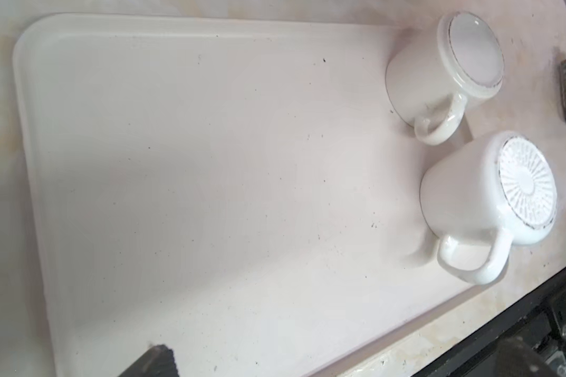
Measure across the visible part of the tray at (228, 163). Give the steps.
Real size ≈ 29.1 cm
Edge pixels: (38, 243), (418, 190)
Size in pixels = √((418 - 38)² + (243 - 190)²) = 384 px
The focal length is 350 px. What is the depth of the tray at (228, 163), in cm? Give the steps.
Distance from the camera = focal length × real size / size in pixels = 350 × 29.1 / 384 = 26.5 cm
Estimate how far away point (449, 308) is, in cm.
32.1
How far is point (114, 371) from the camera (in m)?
0.20
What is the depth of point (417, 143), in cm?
36.5
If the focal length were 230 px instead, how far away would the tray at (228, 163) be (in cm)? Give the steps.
Distance from the camera = focal length × real size / size in pixels = 230 × 29.1 / 384 = 17.4 cm
